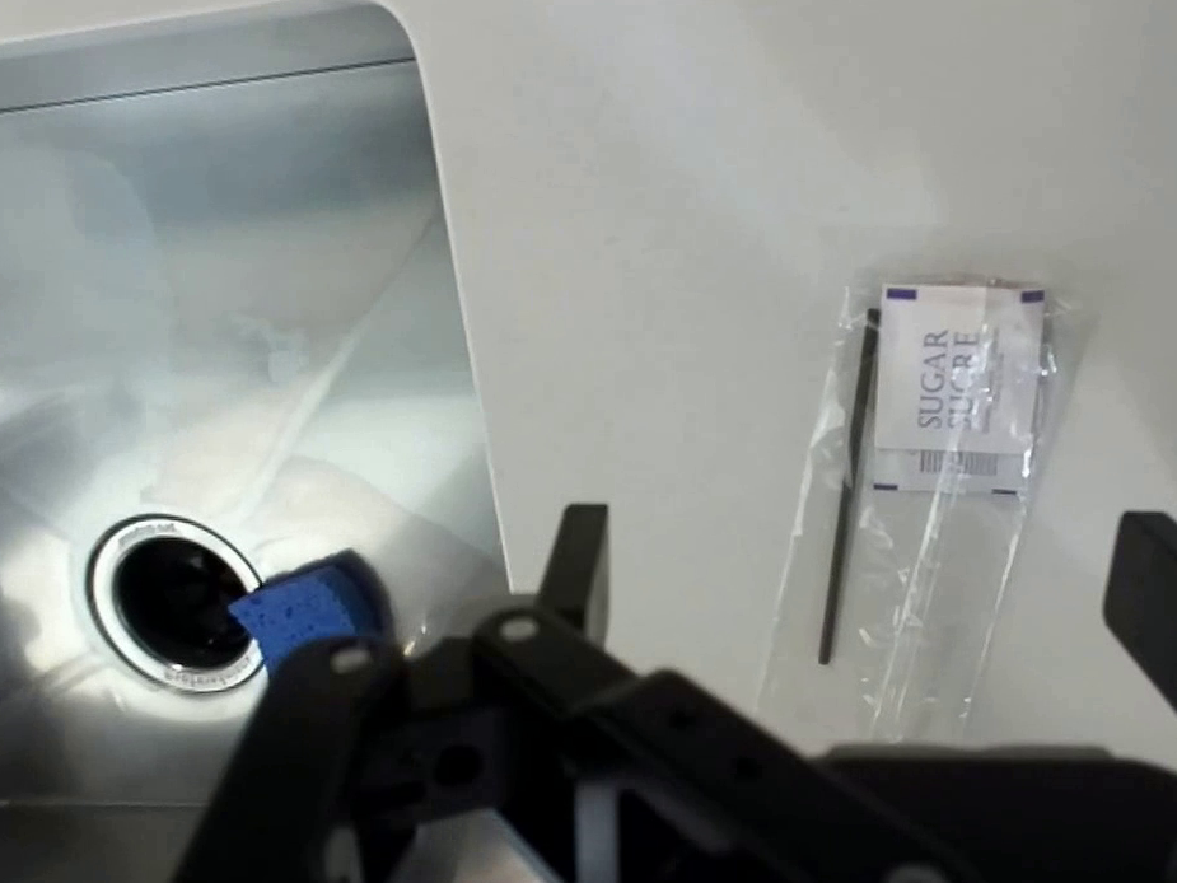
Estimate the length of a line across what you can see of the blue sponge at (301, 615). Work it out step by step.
Real span ≈ 7.1 cm
Edges: (250, 635), (367, 591)
Span in the image = √((367 − 250)² + (635 − 591)²) = 125 px
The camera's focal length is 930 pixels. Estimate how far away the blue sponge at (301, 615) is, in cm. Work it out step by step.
Depth = focal length × real span / span in the image = 930 × 7.1 / 125 = 52.8 cm
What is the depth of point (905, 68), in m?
0.253
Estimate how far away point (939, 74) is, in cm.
25.2
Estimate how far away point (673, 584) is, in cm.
31.3
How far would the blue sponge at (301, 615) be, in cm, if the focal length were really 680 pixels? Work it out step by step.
Depth = focal length × real span / span in the image = 680 × 7.1 / 125 = 38.6 cm
